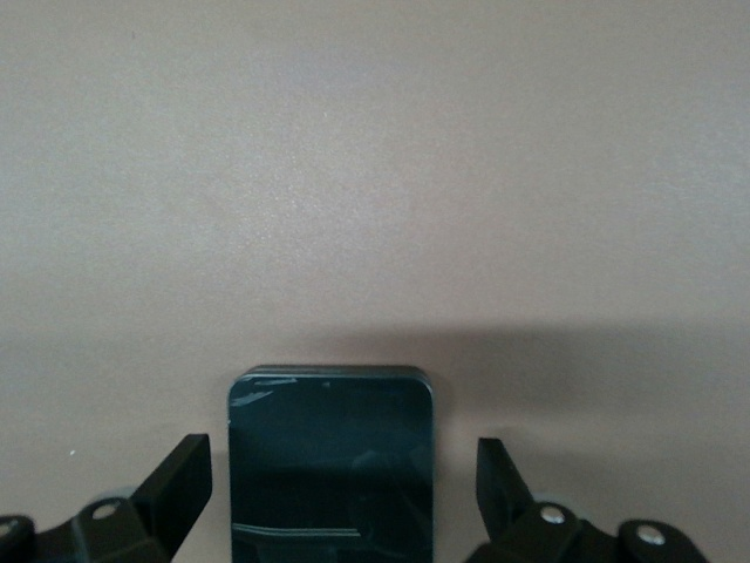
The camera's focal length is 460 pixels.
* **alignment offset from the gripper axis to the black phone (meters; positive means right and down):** -0.006, 0.004
